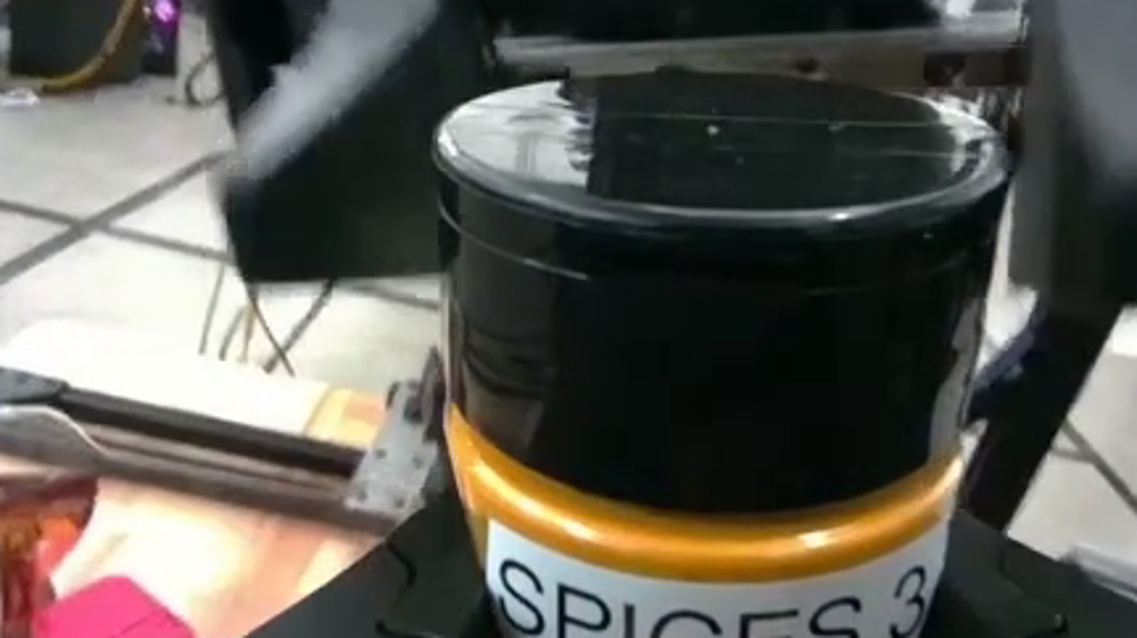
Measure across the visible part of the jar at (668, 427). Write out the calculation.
Physical size: about 3.7 cm
Endpoints: (449, 427), (961, 427)
Apparent size = 961 - 449 = 512 px
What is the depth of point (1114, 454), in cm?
316.2
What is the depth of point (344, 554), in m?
0.593
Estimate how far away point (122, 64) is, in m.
4.375
